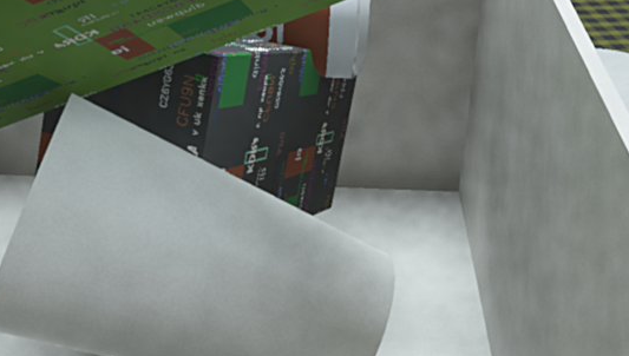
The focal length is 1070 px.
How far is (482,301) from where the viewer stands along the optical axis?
0.488 metres

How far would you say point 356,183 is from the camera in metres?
0.574

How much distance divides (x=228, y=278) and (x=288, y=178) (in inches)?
5.22

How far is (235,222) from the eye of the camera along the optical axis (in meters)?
0.320

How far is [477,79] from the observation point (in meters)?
0.525

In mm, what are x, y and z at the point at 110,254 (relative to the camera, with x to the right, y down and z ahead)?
(-57, 21, 303)

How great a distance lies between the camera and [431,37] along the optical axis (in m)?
0.530

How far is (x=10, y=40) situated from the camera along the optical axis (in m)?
0.280

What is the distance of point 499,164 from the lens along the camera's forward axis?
456 millimetres

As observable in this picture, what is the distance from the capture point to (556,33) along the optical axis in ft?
1.177

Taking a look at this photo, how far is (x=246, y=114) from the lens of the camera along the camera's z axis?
38.9 cm

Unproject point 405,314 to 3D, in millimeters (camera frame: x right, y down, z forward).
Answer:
(41, 61, 482)

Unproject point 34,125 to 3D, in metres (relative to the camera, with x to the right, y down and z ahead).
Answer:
(-0.144, -0.027, 0.558)
